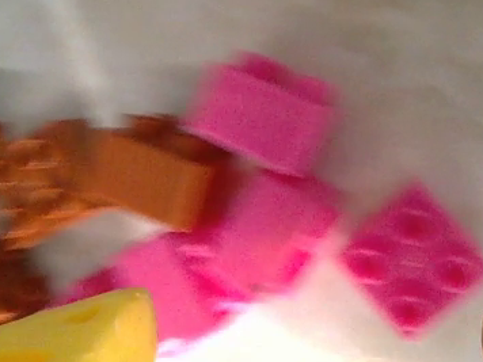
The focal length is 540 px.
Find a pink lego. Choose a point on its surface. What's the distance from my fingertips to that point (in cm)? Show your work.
Where the fingertips would meet: pixel (319, 315), depth ≈ 9.3 cm
Pink lego: pixel (414, 260), depth ≈ 14.0 cm
Ahead = object depth - fingertip depth = 14.0 - 9.3 = 4.7 cm
Right of the fingertips ≈ 2.5 cm
Down from the fingertips ≈ 0.3 cm
Straight-line distance = √(ahead² + right² + down²) = √(4.7² + 2.5² + 0.3²) = 5.3 cm
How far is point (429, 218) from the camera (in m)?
0.142
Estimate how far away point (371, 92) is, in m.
0.163
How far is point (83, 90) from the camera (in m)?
0.182
